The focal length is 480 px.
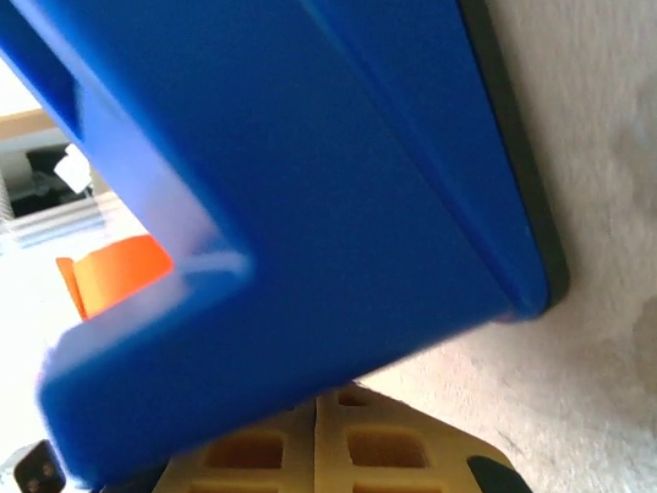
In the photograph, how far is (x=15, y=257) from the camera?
82.6cm

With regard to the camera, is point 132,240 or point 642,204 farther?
point 132,240

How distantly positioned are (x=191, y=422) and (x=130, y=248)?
22.9 centimetres

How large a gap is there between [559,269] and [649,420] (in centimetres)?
2.4

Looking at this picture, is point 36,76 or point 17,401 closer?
point 36,76

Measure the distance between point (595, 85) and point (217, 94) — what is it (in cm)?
4.5

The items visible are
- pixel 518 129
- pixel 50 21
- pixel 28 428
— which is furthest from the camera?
pixel 28 428

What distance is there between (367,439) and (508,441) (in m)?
0.040

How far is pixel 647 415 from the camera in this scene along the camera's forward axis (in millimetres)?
69

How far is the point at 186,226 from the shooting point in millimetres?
62

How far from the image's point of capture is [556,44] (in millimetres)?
60

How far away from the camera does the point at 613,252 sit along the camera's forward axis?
0.212ft

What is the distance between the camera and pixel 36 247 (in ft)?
2.762

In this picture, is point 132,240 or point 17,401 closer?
point 132,240

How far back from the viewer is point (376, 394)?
84 millimetres

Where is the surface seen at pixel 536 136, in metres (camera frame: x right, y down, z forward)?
(0.029, -0.015, 0.067)

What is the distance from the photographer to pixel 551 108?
0.210ft

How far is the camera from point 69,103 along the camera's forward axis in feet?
0.263

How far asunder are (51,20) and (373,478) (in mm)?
63

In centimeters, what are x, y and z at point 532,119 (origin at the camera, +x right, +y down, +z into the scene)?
(2.8, -1.8, 6.7)

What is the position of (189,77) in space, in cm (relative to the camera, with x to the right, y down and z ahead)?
(-1.5, -1.8, 4.9)

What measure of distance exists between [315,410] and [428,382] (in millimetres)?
46

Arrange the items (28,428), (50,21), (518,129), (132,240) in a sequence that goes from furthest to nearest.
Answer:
1. (28,428)
2. (132,240)
3. (518,129)
4. (50,21)
